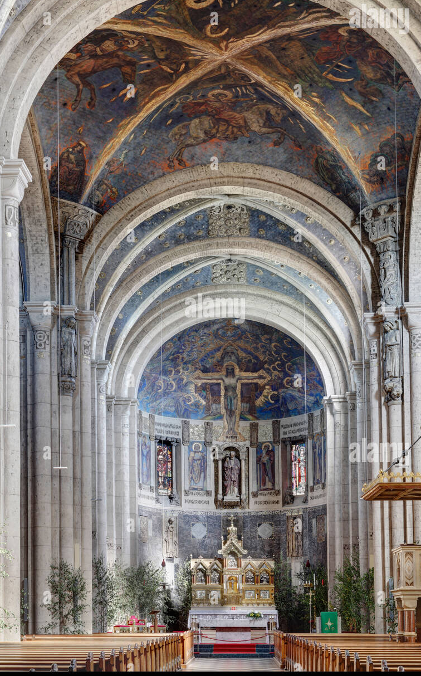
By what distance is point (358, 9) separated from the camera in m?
15.8

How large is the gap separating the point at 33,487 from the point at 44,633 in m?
2.79

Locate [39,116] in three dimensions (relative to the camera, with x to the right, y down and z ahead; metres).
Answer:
(-3.27, -4.23, 19.53)

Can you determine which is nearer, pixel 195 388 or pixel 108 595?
pixel 108 595

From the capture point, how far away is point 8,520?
13371mm

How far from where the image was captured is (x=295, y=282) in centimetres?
3098

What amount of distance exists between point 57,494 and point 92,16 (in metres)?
9.57

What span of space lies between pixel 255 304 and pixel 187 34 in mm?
15100

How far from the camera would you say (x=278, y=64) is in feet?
67.3

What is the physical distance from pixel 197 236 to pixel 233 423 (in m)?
11.6

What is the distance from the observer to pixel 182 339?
36599 millimetres

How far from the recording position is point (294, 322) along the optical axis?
33.3m

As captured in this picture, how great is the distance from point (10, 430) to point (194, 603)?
72.9 feet

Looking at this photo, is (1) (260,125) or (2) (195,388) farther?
(2) (195,388)

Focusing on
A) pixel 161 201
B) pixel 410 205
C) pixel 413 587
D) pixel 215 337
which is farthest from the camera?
pixel 215 337

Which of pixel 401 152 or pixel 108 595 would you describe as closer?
pixel 401 152

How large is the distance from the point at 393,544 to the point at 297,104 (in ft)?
30.8

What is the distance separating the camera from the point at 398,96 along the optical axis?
19.6 metres

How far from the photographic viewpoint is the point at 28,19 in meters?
14.5

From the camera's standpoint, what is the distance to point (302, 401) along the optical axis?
37462mm

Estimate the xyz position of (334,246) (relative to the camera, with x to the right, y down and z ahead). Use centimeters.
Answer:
(316, -234, 2604)

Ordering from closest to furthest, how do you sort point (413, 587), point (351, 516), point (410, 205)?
point (413, 587), point (410, 205), point (351, 516)

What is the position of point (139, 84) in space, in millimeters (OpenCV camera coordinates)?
(-1428, -5101, 20537)
